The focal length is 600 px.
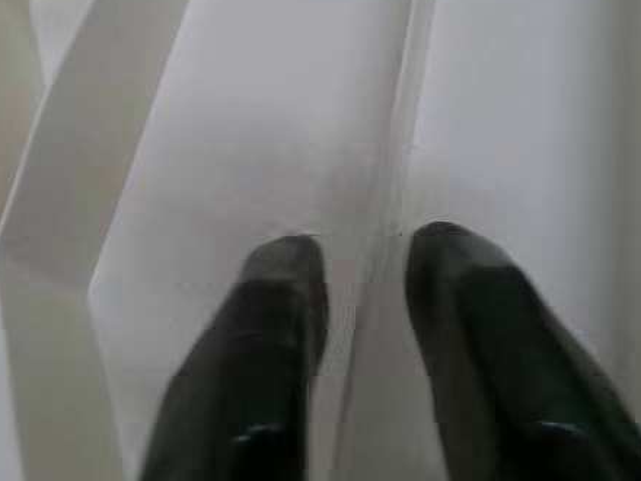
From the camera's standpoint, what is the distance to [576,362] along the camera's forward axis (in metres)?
0.064

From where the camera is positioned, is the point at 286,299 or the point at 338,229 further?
the point at 338,229

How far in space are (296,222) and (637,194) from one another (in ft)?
0.222

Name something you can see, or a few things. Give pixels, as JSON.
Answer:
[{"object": "thin rib", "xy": [405, 124]}]

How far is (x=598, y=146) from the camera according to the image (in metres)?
0.120

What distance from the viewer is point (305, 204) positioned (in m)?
0.131

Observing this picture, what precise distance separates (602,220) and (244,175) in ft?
0.251

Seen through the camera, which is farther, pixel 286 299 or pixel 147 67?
pixel 147 67

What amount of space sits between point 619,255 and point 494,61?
5.0 cm

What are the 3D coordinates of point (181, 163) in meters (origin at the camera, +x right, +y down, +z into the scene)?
(-0.033, -0.018, 0.140)

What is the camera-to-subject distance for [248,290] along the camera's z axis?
0.075 meters

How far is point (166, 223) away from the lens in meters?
0.134

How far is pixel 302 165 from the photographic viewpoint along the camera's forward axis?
136 mm

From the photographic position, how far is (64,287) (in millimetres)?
126

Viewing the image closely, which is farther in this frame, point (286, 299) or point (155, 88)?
point (155, 88)

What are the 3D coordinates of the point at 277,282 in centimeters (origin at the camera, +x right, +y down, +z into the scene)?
(-0.5, 0.5, 7.6)

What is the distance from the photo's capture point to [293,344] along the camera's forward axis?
67mm
